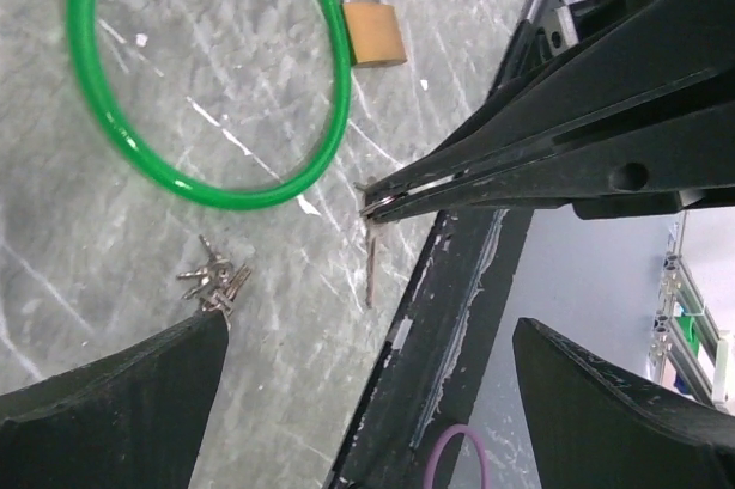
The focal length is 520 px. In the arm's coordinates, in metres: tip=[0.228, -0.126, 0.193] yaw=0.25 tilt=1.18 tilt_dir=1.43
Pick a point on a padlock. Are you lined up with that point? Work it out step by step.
Padlock: at (371, 23)
Going straight down, the gripper lands at: (148, 329)
Error right in the picture ≈ 0.142 m
Error up in the picture ≈ 0.239 m
Picture right, in the arm's axes = (cos(yaw), sin(yaw)) = (cos(0.25), sin(0.25)) = (0.969, 0.247)
Picture up, in the arm's axes = (-sin(yaw), cos(yaw)) = (-0.247, 0.969)
Move = error right × picture right + error up × picture up = 0.142 × (0.969, 0.247) + 0.239 × (-0.247, 0.969) = (0.079, 0.267) m
Goal = tip + move = (0.228, -0.126) + (0.079, 0.267) = (0.307, 0.141) m
Distance to move = √(0.079² + 0.267²) = 0.278 m
Lined up (within 0.02 m)? 0.278 ≥ 0.02, so no
